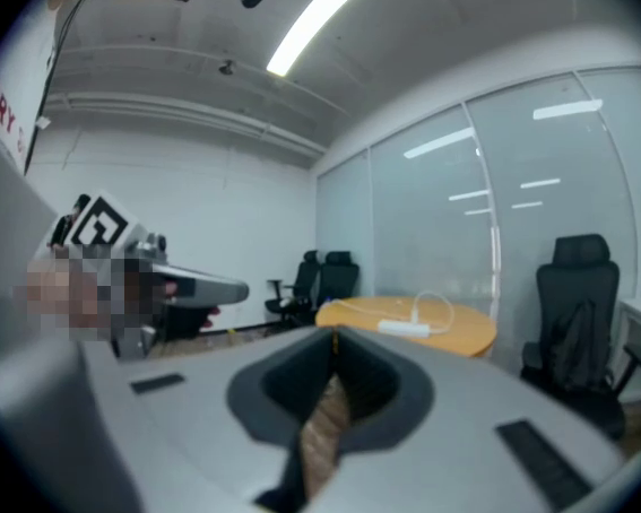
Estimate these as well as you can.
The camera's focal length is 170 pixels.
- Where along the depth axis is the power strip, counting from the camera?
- 2.1 feet.
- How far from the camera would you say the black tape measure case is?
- Not in view.
